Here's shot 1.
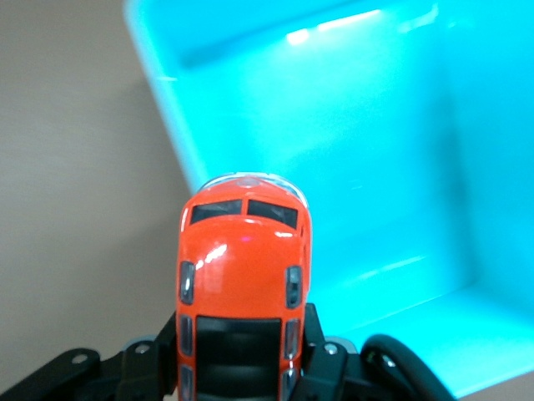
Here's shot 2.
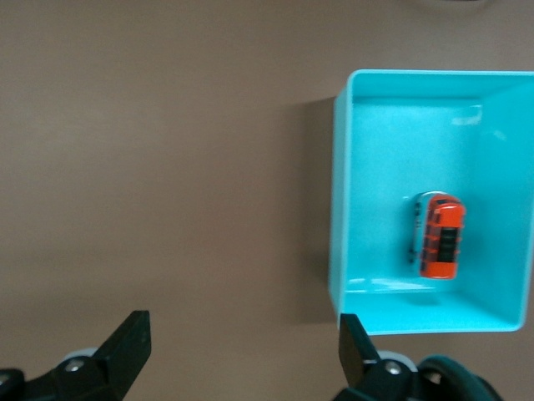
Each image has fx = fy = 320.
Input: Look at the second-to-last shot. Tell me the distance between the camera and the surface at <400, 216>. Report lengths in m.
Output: The depth at the surface at <400, 216> is 0.307 m.
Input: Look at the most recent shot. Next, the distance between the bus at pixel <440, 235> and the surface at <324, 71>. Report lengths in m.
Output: The 3D distance between the bus at pixel <440, 235> and the surface at <324, 71> comes to 0.270 m.
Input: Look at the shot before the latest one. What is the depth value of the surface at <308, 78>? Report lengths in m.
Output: Seen from the camera, the surface at <308, 78> lies at a depth of 0.269 m.
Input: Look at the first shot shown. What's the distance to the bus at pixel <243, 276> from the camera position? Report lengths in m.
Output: In camera coordinates, the bus at pixel <243, 276> has a depth of 0.104 m.
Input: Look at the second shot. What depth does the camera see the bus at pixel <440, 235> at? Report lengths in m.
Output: From the look of it, the bus at pixel <440, 235> is 0.418 m from the camera.
